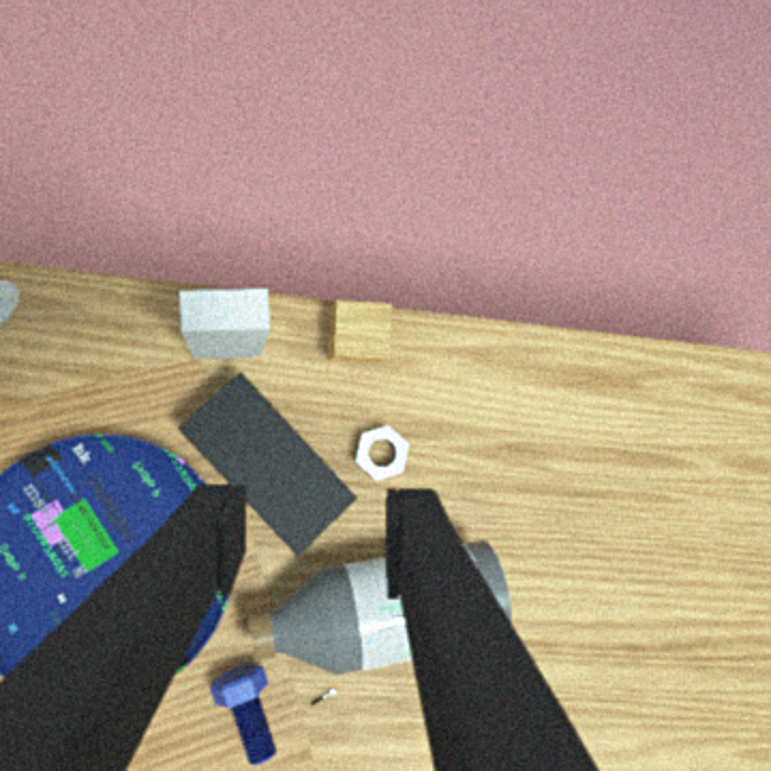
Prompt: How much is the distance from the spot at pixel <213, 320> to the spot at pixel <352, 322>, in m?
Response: ~0.129 m

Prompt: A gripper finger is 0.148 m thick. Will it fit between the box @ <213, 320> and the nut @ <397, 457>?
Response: no

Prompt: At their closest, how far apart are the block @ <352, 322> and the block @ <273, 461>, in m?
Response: ~0.052 m

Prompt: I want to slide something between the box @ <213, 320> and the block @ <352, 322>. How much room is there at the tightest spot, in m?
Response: ~0.046 m

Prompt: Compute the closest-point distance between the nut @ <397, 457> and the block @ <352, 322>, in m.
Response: ~0.044 m

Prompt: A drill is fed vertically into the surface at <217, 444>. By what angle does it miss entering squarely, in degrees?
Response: ~0 degrees

